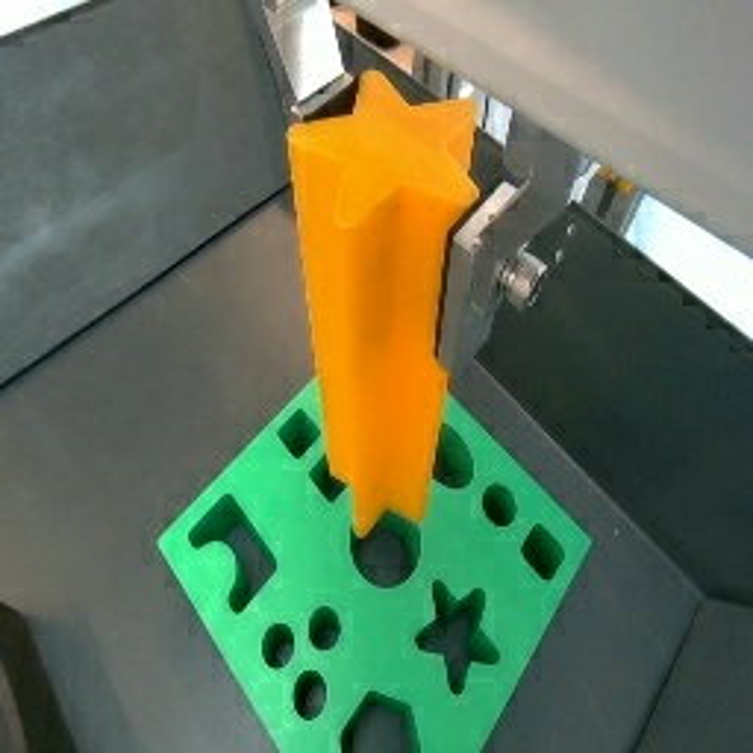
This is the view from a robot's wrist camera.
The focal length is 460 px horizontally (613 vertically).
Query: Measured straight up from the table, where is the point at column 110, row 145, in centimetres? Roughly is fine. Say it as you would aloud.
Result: Nine centimetres.
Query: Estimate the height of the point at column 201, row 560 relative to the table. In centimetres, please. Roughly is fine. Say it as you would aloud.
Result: Five centimetres.
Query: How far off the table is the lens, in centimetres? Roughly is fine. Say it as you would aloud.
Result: Thirty-eight centimetres.
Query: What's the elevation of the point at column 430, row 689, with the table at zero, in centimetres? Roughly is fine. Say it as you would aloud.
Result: Five centimetres.
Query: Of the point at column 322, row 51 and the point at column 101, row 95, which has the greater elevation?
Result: The point at column 322, row 51.
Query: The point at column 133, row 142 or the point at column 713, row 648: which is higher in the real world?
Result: The point at column 133, row 142.
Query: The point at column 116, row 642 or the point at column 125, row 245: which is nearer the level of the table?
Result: The point at column 116, row 642.
